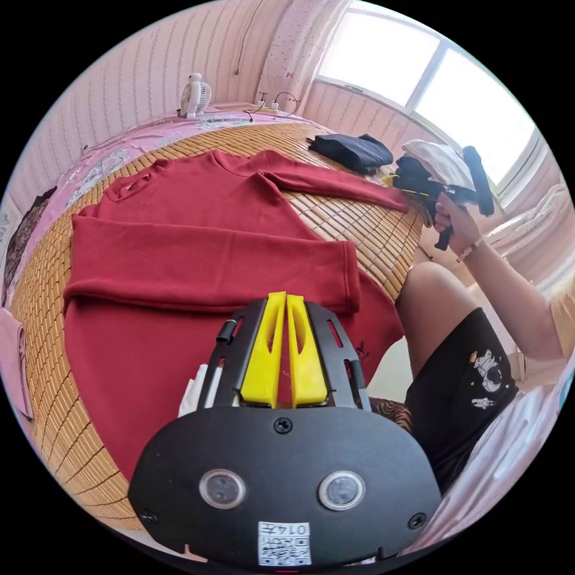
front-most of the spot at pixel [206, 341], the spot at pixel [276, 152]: the spot at pixel [206, 341]
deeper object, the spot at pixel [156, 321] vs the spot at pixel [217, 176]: the spot at pixel [217, 176]
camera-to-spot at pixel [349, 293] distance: 20.7 centimetres
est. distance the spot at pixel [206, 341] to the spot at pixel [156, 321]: 7.1 centimetres
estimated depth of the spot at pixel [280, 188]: 30.7 centimetres
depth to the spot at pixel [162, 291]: 16.6 centimetres
